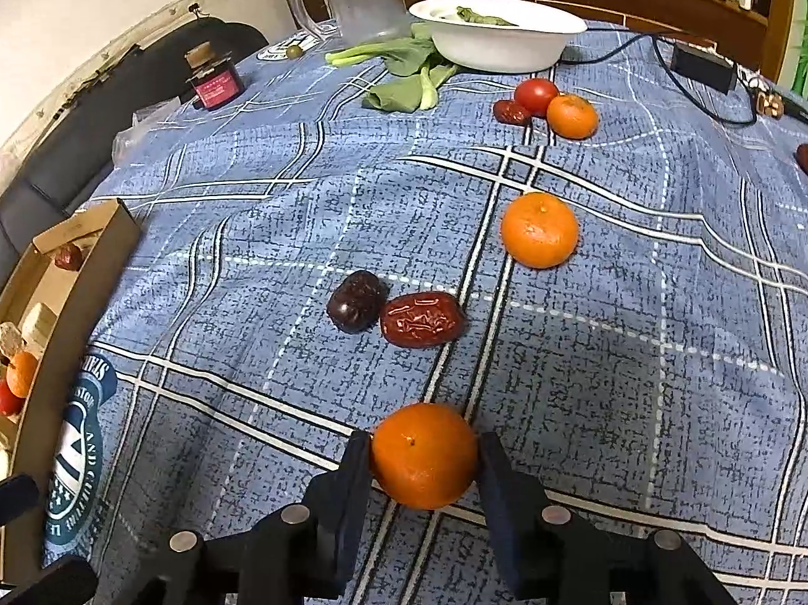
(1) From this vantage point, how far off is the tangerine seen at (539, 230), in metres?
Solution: 0.142 metres.
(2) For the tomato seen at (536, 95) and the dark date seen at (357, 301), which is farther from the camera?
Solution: The tomato.
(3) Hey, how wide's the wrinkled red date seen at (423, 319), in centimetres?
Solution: 2.0 centimetres.
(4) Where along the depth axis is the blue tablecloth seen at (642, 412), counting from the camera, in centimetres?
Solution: 12.1 centimetres.
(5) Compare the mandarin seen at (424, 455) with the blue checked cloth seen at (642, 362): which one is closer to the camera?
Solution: The mandarin.
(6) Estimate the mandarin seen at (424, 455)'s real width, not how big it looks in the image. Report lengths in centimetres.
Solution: 3.2 centimetres.
